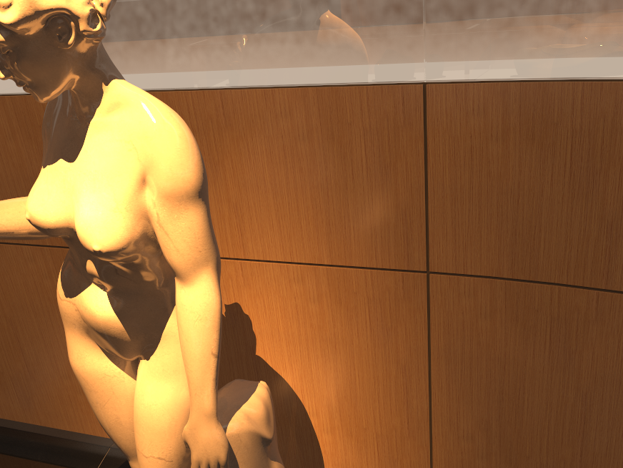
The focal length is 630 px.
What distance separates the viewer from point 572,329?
5.40 feet

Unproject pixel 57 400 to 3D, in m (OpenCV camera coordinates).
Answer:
(-1.00, 0.66, 2.50)

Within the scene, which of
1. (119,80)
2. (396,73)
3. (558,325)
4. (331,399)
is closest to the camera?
(119,80)

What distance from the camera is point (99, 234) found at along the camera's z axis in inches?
44.6

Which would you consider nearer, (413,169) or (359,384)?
(413,169)

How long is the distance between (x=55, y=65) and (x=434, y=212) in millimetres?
994

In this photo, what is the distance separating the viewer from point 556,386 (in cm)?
173

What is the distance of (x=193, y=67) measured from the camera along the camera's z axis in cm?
173

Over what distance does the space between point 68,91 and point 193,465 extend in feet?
2.47

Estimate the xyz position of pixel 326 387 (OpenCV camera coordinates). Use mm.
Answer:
(47, 491, 2025)

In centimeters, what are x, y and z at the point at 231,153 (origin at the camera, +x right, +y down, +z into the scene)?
(-23, -23, 179)

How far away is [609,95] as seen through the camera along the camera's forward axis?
1.39 metres

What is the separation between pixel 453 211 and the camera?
5.40ft

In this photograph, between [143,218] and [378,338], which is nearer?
[143,218]

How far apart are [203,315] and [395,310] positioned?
0.78 m

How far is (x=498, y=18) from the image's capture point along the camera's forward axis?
143 centimetres

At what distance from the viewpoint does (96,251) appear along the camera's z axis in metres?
1.14

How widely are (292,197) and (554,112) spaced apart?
0.72 metres

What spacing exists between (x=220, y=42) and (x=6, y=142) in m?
0.85

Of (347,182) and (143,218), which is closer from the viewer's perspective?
(143,218)

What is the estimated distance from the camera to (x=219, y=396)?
139cm

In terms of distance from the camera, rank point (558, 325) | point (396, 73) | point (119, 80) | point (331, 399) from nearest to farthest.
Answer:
1. point (119, 80)
2. point (396, 73)
3. point (558, 325)
4. point (331, 399)

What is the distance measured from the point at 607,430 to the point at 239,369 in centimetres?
112
